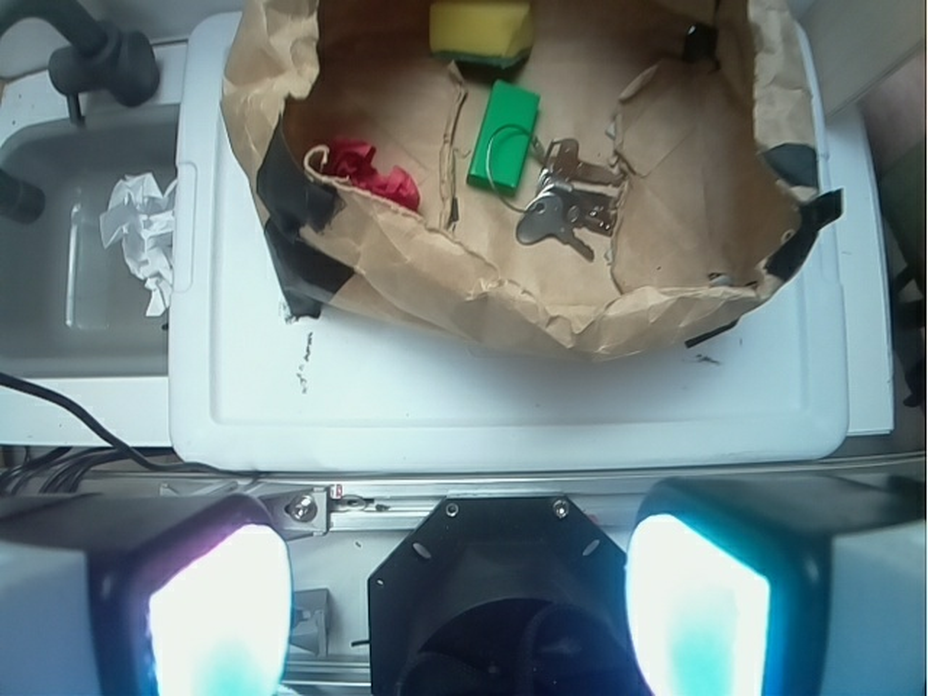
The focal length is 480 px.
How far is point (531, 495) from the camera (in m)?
0.28
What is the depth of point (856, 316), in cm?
28.0
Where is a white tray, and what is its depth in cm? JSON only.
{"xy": [435, 392], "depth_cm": 28.4}
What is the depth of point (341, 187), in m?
0.16
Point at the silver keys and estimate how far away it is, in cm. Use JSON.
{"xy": [558, 203], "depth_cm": 28.5}
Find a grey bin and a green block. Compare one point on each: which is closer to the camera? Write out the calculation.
Grey bin: at (86, 248), depth ~ 33.5 cm
Green block: at (503, 137), depth ~ 27.6 cm
Comparison: 27.6 < 33.5
Closer: green block
